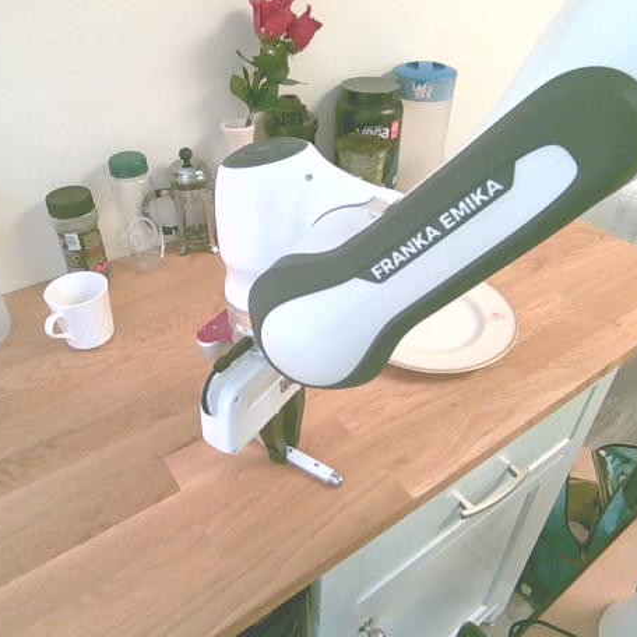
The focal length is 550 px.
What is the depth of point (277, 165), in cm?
39.3
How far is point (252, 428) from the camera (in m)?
0.50
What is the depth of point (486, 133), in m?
0.27
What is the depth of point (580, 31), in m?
0.25
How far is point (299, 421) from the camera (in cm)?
59.9
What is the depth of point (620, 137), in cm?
24.2
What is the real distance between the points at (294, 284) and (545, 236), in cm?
13.9
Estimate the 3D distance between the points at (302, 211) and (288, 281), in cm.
9.8
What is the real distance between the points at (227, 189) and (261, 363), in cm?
15.8
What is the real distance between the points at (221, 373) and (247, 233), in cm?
12.0
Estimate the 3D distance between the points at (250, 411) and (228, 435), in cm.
3.0
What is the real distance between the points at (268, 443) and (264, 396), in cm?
10.7
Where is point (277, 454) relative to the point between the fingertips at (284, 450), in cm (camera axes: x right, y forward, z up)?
-0.7, -2.2, 0.1
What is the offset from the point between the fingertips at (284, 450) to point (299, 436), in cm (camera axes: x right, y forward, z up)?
1.7, -0.4, 1.7
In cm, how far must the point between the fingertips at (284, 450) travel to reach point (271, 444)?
3.6
